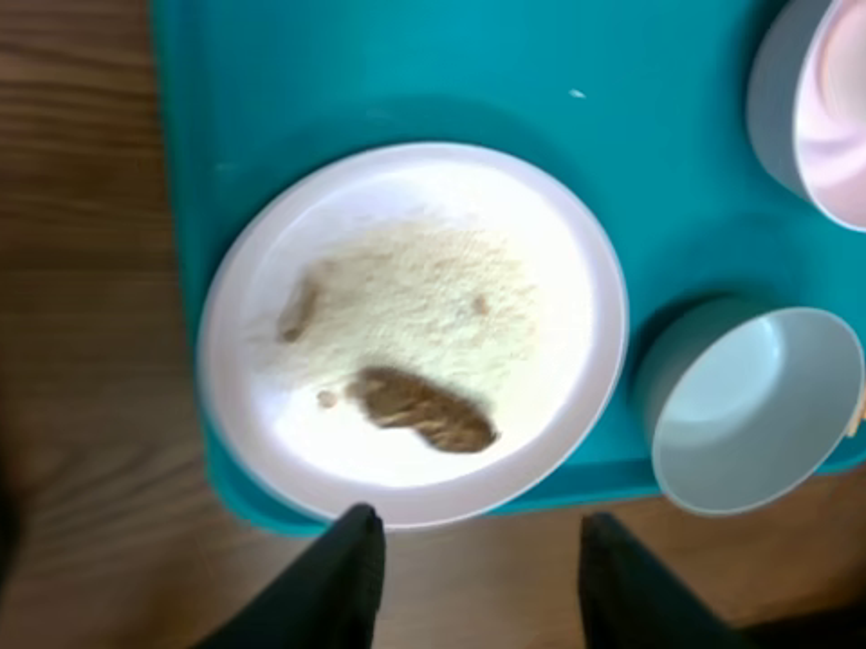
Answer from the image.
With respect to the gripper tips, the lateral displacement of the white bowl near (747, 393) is 6 inches to the right.
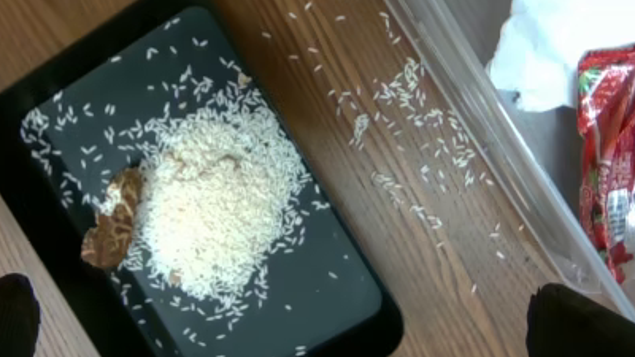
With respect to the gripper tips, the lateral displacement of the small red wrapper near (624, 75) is 8 inches to the right.
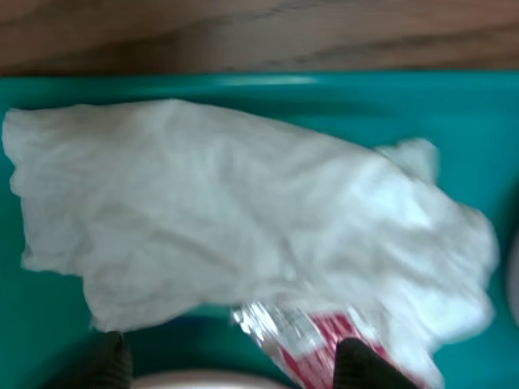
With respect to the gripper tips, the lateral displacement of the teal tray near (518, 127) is 5 inches to the right.
